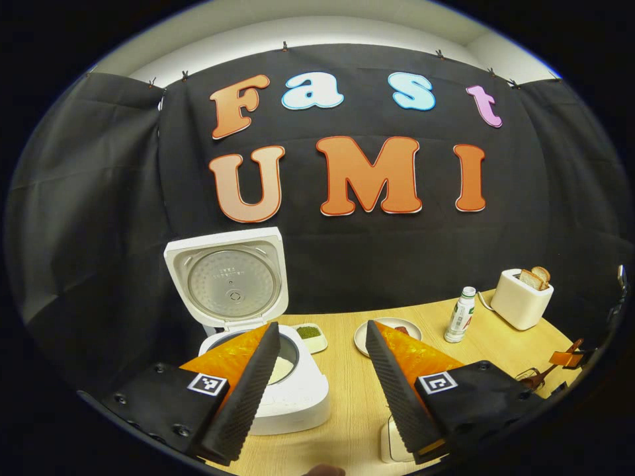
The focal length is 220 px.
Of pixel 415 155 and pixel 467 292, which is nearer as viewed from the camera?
pixel 467 292

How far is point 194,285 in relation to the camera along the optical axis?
0.386m

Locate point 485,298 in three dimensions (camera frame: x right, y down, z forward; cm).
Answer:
(67.0, 27.1, 61.5)

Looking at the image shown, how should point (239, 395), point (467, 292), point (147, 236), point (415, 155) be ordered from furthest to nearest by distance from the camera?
point (147, 236), point (415, 155), point (467, 292), point (239, 395)

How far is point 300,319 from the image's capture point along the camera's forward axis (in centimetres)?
71.7

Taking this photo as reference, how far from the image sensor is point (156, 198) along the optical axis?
76.0 cm

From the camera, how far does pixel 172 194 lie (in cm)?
82.1

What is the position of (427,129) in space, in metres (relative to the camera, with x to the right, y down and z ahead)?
(0.393, -0.445, 0.589)

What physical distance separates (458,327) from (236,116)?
1.160 m

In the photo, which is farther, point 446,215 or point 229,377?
point 446,215

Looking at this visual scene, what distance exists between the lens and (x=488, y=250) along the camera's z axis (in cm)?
64.3

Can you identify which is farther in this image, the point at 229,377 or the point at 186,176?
the point at 186,176

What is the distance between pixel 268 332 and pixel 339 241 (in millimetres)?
630

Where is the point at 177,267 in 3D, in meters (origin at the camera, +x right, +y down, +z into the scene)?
(-0.281, 0.066, 0.354)

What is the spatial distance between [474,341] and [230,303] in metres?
0.694

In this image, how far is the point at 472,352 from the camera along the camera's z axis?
39.1cm

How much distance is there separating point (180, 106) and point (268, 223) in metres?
0.882

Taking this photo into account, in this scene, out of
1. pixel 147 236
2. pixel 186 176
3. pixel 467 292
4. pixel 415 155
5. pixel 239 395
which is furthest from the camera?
pixel 186 176

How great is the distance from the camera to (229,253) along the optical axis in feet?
1.262

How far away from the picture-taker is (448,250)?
0.679 metres

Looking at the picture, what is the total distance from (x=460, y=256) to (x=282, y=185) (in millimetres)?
743

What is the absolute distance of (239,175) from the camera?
30.40 inches

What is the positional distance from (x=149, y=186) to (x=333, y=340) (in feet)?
3.395
